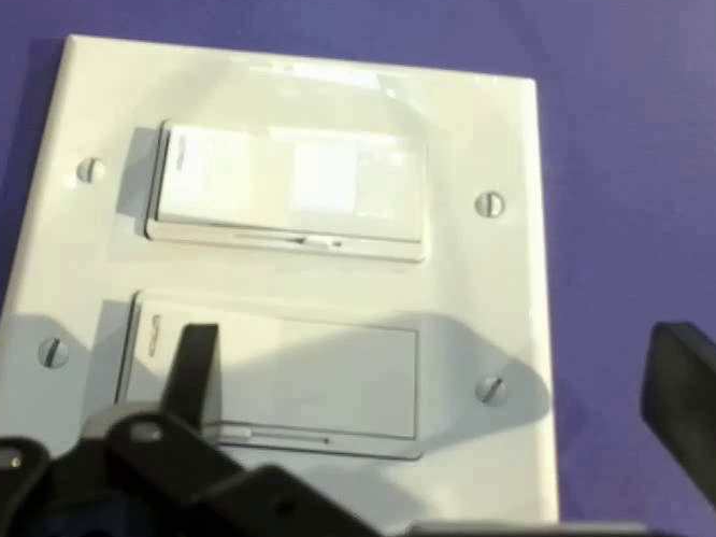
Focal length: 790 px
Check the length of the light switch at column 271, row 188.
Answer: about 64mm
